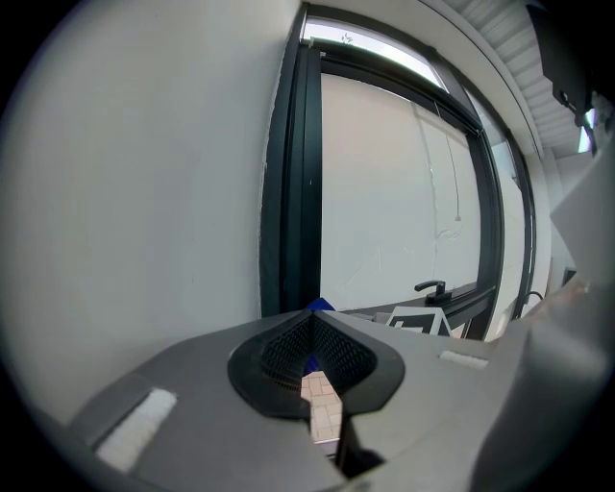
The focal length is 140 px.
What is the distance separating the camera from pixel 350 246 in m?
0.328

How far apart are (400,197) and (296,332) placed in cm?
40.8

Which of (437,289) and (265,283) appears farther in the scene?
(437,289)

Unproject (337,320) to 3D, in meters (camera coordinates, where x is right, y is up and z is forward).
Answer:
(0.020, -0.053, 0.089)

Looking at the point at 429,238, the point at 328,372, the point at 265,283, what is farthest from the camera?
the point at 429,238

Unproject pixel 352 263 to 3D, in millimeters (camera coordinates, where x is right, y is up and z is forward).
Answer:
(103, -53, 330)

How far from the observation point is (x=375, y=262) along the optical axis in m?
0.339

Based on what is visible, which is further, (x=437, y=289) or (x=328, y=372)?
(x=437, y=289)

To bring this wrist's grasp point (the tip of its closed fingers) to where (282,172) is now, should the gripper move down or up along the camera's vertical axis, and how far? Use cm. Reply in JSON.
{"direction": "up", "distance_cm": 16.2}

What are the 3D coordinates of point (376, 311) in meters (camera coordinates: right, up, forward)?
(0.170, -0.178, 0.325)

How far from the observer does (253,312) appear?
20.3 cm

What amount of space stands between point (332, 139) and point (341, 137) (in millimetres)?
29

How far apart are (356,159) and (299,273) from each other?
1.009 feet

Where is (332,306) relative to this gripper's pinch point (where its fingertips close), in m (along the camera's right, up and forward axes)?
(0.050, -0.101, 0.215)

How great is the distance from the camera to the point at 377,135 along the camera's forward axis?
335 millimetres

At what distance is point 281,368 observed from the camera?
2.67 inches

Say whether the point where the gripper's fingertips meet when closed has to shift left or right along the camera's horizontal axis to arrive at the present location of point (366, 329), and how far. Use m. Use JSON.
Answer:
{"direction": "right", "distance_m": 0.027}

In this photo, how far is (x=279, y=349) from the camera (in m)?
0.069

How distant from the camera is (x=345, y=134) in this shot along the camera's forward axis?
32.2 centimetres

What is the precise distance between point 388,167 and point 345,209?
7.24 inches

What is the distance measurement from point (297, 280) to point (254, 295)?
7.2cm

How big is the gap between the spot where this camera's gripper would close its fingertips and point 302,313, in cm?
1.6

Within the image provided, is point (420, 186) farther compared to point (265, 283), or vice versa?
point (420, 186)

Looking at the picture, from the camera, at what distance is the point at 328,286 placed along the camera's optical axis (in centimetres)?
32.3

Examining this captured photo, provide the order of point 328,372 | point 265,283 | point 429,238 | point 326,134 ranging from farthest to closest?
point 429,238, point 326,134, point 265,283, point 328,372

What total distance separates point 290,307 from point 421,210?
1.421 ft

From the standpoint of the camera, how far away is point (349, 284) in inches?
13.01
